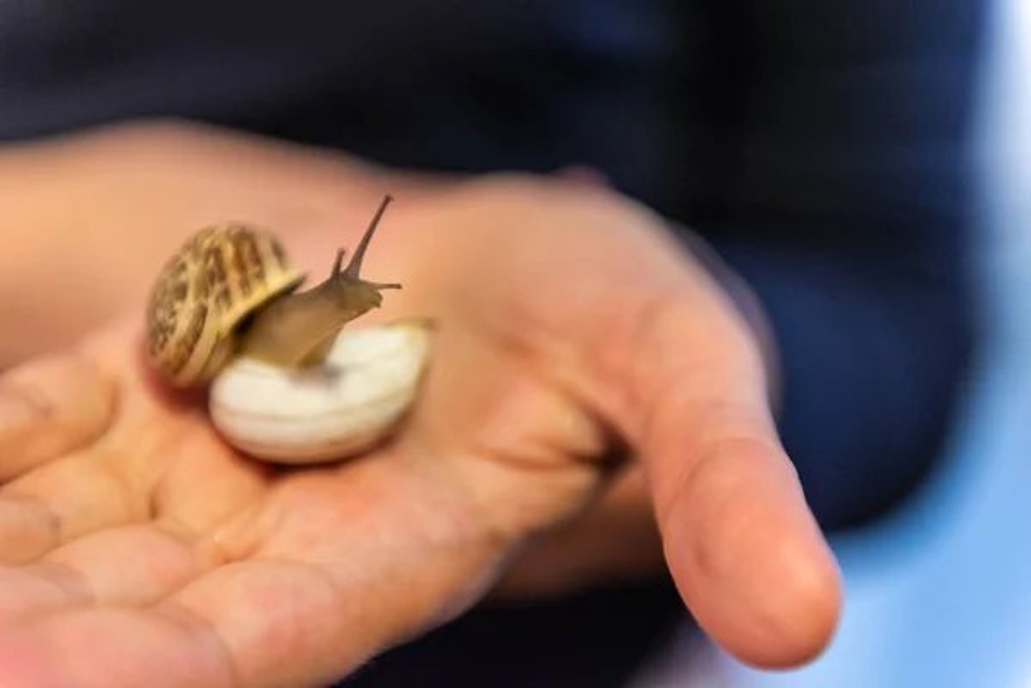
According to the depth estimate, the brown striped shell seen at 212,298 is 25 centimeters from the camera.
